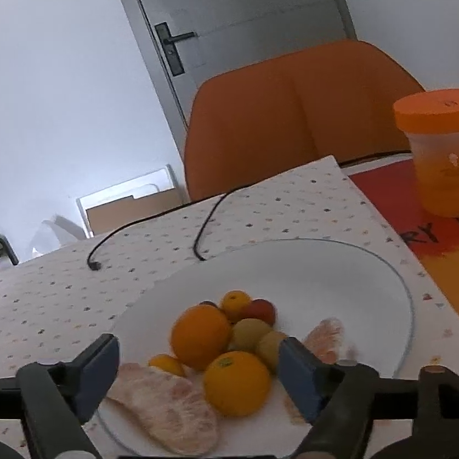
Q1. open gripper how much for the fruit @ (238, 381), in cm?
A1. 4 cm.

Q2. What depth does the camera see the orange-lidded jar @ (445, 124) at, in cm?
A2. 29 cm.

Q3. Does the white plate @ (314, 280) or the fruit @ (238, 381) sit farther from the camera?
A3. The white plate.

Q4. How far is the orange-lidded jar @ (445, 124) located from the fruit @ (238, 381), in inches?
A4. 10 in.

